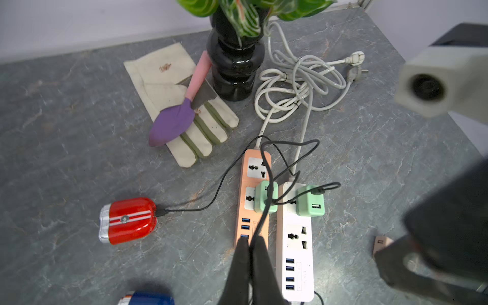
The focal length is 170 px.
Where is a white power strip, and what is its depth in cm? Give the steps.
Position in the image: (293, 226)
Endpoints: (276, 253), (312, 251)
Apparent size = √((312 − 276)² + (253 − 251)²) = 36 px
Physical size ≈ 5.5 cm
Distance from the camera = focal length × physical size / apparent size = 170 × 5.5 / 36 = 26.0 cm
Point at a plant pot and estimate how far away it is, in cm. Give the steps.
Position in the image: (238, 57)
Endpoints: (207, 52), (263, 58)
Apparent size = √((263 − 207)² + (58 − 52)²) = 56 px
Physical size ≈ 9.6 cm
Distance from the camera = focal length × physical size / apparent size = 170 × 9.6 / 56 = 29.1 cm
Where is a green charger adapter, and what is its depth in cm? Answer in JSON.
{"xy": [261, 188], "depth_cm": 24.0}
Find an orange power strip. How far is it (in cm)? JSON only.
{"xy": [255, 173], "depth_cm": 29.3}
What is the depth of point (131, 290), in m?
0.242
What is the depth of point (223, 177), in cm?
30.7
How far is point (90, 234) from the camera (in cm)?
25.6
